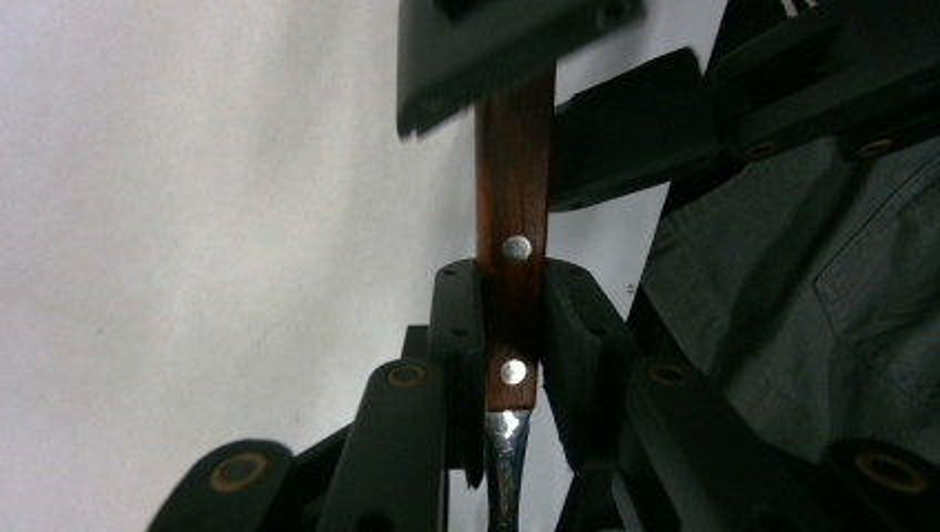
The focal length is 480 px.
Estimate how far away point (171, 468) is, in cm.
13.5
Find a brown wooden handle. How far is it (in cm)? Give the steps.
Pixel: (513, 116)
Opposite edges: (477, 241), (544, 241)
Apparent size = 544 - 477 = 67 px
True size: about 1.2 cm
Distance from the camera = focal length * true size / apparent size = 480 * 1.2 / 67 = 8.6 cm
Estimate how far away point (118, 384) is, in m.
0.13
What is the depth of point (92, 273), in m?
0.12
